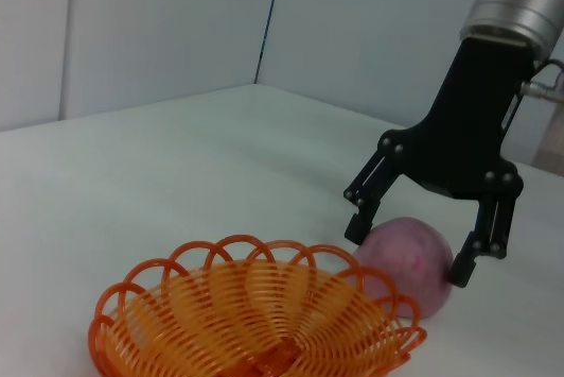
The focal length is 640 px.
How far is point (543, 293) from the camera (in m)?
0.457
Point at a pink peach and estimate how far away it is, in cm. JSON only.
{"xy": [410, 271], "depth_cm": 37.4}
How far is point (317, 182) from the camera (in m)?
0.582
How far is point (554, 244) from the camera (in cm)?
54.8
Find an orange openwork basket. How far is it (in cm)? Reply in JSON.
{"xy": [251, 355], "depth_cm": 32.1}
